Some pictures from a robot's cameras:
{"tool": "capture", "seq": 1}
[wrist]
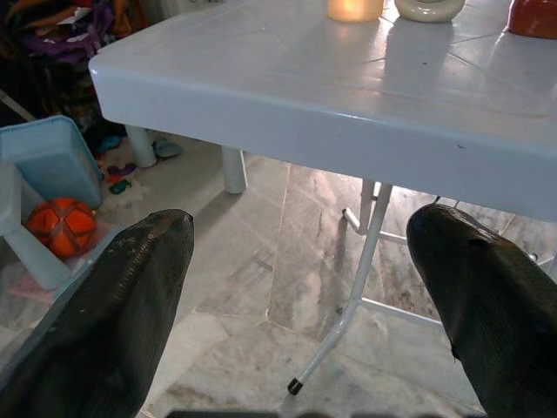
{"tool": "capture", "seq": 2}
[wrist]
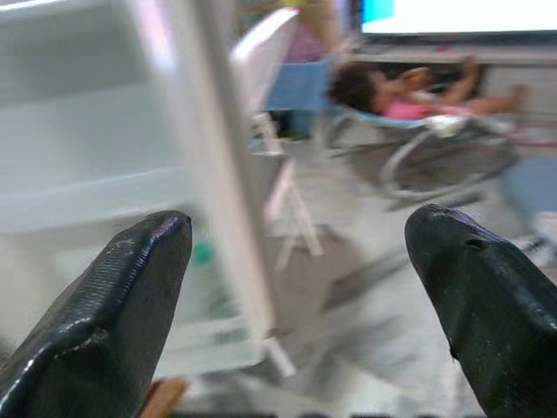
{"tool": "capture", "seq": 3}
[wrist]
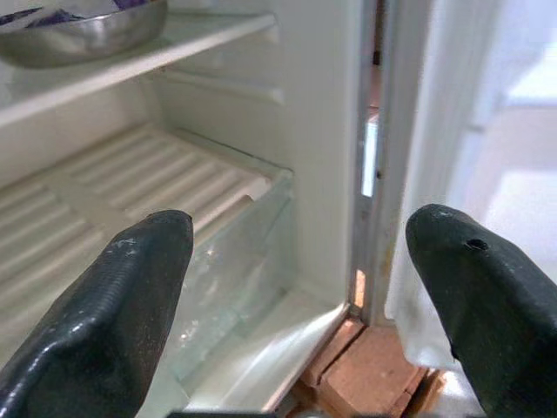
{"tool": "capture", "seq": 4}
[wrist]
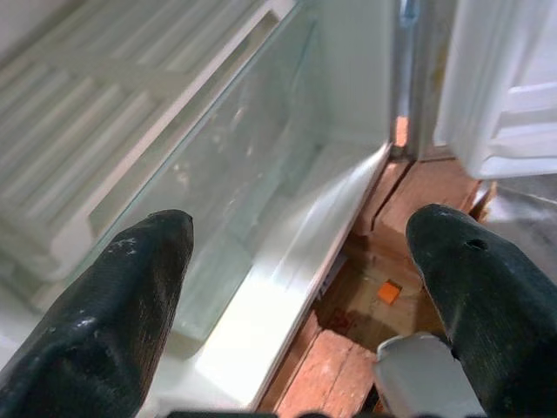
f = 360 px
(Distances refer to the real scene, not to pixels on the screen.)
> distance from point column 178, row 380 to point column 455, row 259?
346 mm.
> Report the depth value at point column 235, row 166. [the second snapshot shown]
417 mm.
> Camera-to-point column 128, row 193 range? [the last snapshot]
239 mm.
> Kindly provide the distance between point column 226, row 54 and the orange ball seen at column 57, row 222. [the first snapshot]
947 mm.
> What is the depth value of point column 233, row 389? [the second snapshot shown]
873 mm.
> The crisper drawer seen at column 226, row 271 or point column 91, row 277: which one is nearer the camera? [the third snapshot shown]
Point column 91, row 277.
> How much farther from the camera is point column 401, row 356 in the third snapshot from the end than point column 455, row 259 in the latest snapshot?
805 mm.
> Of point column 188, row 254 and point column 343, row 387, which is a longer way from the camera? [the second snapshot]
Point column 343, row 387.
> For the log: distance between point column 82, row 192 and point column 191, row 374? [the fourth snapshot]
235 mm.
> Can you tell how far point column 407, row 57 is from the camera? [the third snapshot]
276 mm.
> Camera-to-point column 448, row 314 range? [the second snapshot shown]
82 mm.
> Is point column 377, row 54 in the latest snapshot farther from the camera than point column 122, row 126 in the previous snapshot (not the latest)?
No.
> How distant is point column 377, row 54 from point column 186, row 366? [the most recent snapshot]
402 mm.
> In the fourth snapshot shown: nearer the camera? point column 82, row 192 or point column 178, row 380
Point column 82, row 192.
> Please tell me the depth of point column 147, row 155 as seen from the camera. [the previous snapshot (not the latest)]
483 mm.
